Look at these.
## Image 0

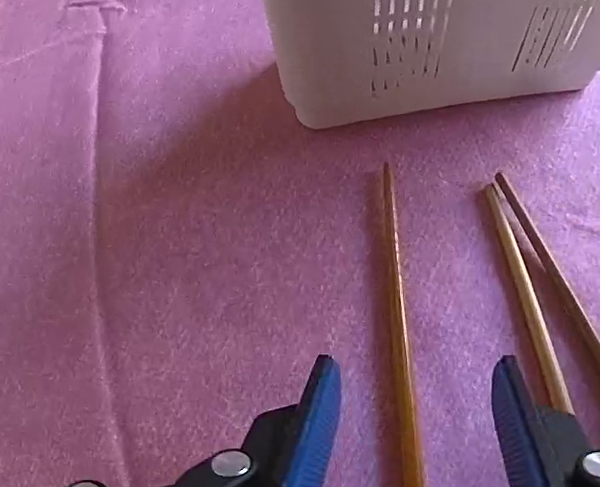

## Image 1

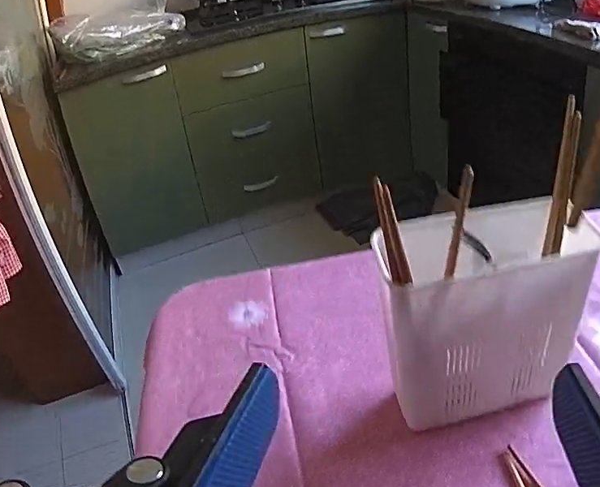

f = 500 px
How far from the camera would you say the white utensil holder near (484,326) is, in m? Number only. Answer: 0.297
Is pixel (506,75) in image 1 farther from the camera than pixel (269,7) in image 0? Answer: yep
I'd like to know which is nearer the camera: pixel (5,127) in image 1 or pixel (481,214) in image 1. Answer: pixel (481,214) in image 1
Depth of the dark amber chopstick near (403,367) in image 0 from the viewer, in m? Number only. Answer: 0.156
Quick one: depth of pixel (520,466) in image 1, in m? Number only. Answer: 0.318
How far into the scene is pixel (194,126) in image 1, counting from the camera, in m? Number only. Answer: 1.701
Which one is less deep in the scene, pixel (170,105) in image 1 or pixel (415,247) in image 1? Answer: pixel (415,247) in image 1
